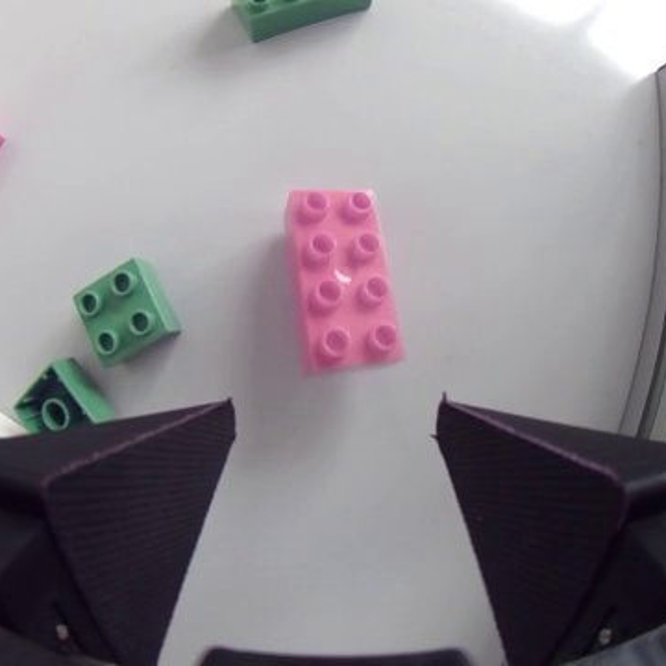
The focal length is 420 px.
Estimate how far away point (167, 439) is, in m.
0.07
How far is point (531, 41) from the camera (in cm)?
18.3
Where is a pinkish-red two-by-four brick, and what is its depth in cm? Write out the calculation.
Pixel: (343, 278)
Edge pixels: (328, 190), (354, 367)
Apparent size = √((354 - 328)² + (367 - 190)²) = 179 px
Actual size ≈ 6.3 cm
Distance from the camera = focal length · actual size / apparent size = 420 · 6.3 / 179 = 14.8 cm
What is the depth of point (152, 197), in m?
0.16
